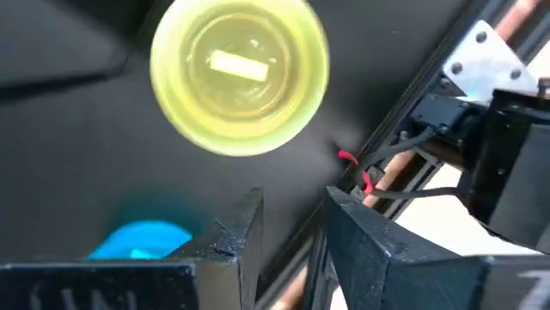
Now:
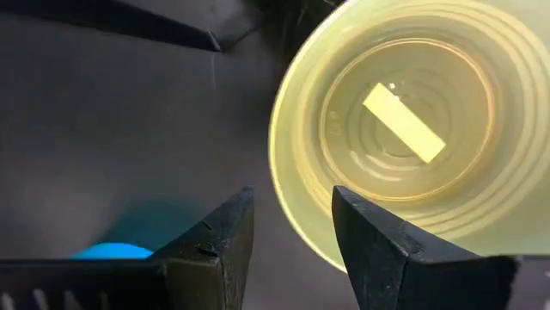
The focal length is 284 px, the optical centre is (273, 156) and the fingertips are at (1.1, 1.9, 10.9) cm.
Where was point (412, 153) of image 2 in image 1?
[253, 80]
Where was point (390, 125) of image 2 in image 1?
[231, 72]
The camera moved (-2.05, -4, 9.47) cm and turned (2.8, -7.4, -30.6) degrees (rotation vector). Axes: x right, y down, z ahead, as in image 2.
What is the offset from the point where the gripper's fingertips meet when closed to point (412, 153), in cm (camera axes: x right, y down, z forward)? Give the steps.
Same point in image 1: (253, 80)
Lens distortion: small
Without the rotation = (253, 80) rotated by (-2.8, 7.4, 30.6) degrees = (326, 103)
Shift in x = 326 - 412 = -86 px
Pixels from centre = 326 - 273 = 53 px
Depth = (focal length * move right - pixels from centre * move ahead) / shift = (284 * (-2.05) - 53 * 9.47) / (-86) = (-582.2 - 501.91) / (-86) = -1084.11 / (-86) = 12.6 cm
Right of the camera = (x - centre x) * depth / focal length = (412 - 273) * 12.6 / 284 = 6.2 cm
Down from the camera = (y - centre y) * depth / focal length = (153 - 156) * 12.6 / 284 = -0.1 cm
Offset = (right, down, depth) - fingertips = (6.2, -0.1, 12.6) - (1.1, 1.9, 10.9) = (5.1, -2.0, 1.7) cm
Would closing now pinch that exact spot? no
